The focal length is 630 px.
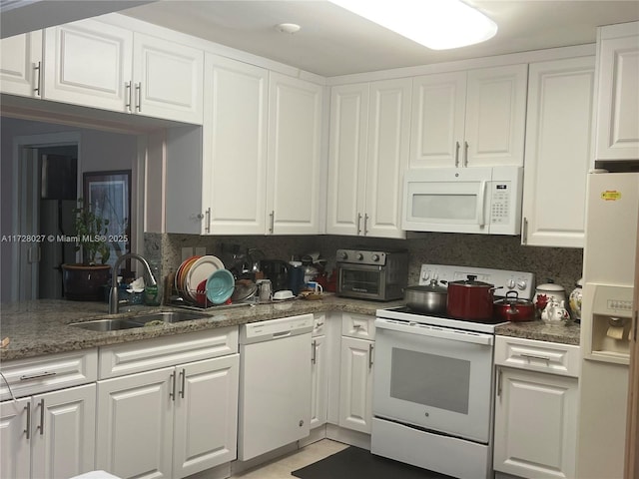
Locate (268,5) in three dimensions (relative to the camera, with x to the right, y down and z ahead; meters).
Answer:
(-0.23, -1.06, 2.85)

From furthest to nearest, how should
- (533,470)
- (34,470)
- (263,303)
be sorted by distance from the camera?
1. (263,303)
2. (533,470)
3. (34,470)

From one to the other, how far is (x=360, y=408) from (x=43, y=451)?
1.92 meters

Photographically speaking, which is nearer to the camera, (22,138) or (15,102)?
(15,102)

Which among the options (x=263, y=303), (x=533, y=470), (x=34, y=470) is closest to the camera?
(x=34, y=470)

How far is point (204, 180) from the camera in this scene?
11.4 ft

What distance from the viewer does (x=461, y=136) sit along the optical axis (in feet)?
12.3

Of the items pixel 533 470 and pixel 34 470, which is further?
pixel 533 470

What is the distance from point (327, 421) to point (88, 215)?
1.93 metres

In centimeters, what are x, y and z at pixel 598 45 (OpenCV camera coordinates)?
(134, -93, 303)

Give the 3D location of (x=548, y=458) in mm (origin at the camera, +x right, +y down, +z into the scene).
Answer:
(1147, 1097, 3150)

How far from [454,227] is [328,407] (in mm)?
1387

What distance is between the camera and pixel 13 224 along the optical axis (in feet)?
12.0

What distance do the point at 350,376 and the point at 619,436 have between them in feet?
5.20

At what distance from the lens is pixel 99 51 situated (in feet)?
9.59

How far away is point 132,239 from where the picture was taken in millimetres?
3740

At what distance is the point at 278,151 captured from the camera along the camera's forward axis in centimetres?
396

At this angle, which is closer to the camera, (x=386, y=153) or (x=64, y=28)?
(x=64, y=28)

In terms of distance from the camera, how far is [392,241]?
14.5 feet

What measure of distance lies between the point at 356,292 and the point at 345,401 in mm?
697

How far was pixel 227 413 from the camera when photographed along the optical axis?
331 centimetres

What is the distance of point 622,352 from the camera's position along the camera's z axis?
9.18ft

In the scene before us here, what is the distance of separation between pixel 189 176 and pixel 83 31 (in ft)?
3.17
